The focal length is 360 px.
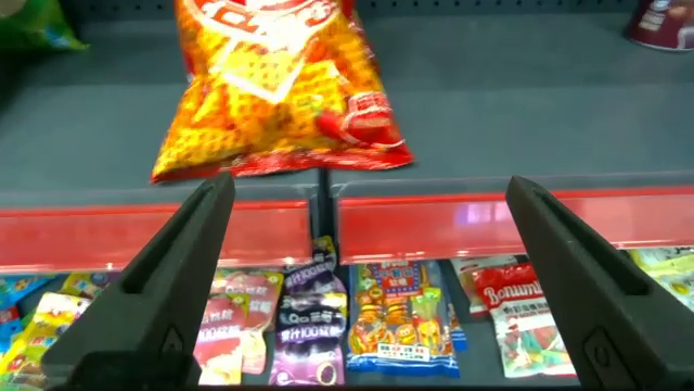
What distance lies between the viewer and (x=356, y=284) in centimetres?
54.2

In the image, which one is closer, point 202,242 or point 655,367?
point 655,367

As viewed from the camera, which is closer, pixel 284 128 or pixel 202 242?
pixel 202 242

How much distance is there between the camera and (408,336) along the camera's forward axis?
1.610ft

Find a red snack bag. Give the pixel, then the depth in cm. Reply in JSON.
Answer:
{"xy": [275, 92], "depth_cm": 17.6}

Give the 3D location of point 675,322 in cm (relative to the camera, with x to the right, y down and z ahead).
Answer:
(6.4, 2.3, 6.9)

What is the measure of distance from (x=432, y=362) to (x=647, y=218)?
0.343 m

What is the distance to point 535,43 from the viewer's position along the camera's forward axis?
0.342 m

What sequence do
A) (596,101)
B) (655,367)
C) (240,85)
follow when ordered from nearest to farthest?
1. (655,367)
2. (240,85)
3. (596,101)

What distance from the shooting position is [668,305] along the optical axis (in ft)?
0.240

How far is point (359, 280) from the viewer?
545mm

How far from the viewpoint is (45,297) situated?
0.539 metres

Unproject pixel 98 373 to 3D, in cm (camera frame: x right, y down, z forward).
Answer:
(-4.1, 2.9, 6.0)

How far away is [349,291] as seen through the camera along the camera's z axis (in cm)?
55.1

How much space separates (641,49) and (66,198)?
0.477 metres

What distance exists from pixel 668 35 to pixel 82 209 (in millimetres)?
481

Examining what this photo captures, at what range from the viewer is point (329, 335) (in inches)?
19.89

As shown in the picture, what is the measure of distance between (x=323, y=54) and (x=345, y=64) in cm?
1.4
